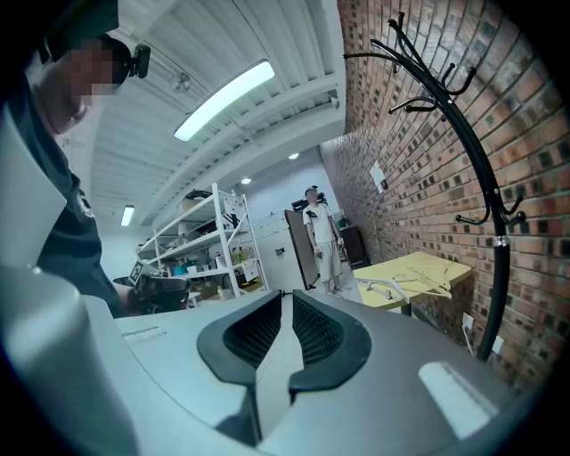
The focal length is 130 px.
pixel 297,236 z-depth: 3.01 m
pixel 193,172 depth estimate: 2.28 m
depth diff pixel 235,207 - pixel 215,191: 0.34 m
